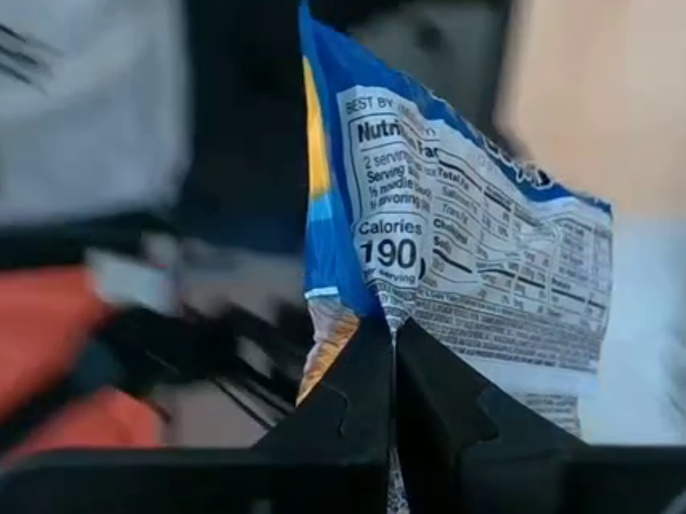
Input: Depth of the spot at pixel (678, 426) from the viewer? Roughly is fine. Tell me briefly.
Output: Roughly 213 millimetres from the viewpoint.
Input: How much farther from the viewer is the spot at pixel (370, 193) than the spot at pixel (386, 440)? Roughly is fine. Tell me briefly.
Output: Roughly 48 millimetres farther from the camera.
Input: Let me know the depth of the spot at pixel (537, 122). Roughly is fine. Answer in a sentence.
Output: It's about 321 millimetres away.
